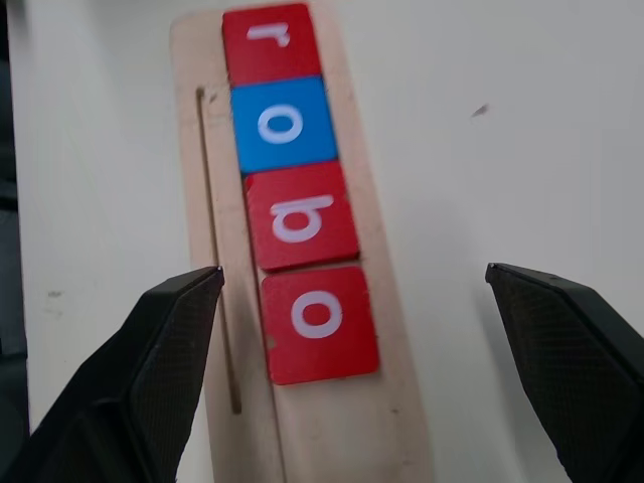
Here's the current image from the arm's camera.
what is distance of the long light-wood tray at [236, 292] to the camera
About 12.0cm.
